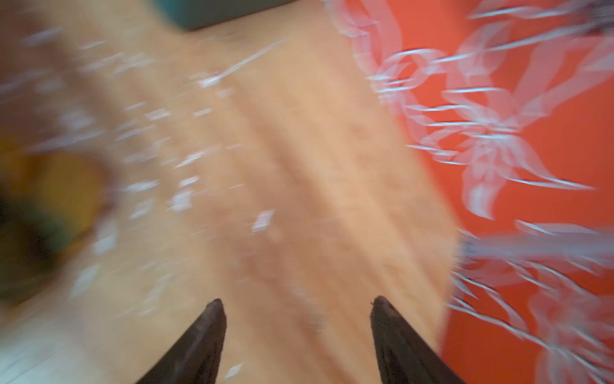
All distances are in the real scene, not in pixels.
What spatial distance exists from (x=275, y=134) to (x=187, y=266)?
0.616 feet

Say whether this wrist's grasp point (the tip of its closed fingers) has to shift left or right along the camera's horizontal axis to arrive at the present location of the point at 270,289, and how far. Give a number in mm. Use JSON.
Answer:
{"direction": "left", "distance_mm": 33}

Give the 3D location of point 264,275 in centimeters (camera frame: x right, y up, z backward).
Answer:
(-4.1, -9.7, -24.9)

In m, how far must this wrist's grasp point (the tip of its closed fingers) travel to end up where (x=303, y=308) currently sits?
0.194

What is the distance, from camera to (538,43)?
0.346 meters

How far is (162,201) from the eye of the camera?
0.210 metres

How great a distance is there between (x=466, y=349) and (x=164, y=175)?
59.8 cm

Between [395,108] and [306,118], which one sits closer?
[306,118]

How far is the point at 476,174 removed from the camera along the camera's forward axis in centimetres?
49.6

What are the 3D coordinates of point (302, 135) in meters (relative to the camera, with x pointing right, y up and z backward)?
(0.004, 0.074, -0.334)

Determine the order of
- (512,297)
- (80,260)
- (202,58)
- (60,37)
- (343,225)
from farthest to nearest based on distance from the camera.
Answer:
(512,297) → (343,225) → (202,58) → (60,37) → (80,260)

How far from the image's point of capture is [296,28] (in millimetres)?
389

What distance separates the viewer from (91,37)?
0.691 feet

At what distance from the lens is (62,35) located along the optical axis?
19.8 centimetres

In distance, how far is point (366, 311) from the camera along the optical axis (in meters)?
0.321

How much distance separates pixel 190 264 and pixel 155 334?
0.186 feet

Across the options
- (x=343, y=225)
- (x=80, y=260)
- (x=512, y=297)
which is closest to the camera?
(x=80, y=260)

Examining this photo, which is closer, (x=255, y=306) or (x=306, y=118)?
(x=255, y=306)

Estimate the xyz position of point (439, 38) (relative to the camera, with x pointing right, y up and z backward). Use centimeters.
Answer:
(27.1, 26.6, -41.5)

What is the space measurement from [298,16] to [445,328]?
0.678 m

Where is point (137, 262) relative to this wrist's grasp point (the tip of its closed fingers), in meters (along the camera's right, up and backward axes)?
(-0.142, -0.013, -0.095)

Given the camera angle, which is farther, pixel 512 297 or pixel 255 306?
pixel 512 297

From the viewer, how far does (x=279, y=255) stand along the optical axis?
0.869 ft

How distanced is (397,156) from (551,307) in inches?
14.72

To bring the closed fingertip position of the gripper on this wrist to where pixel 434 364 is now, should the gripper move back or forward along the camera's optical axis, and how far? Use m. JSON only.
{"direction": "back", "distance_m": 0.034}

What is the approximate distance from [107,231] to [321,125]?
30.0 centimetres

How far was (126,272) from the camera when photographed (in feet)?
0.602
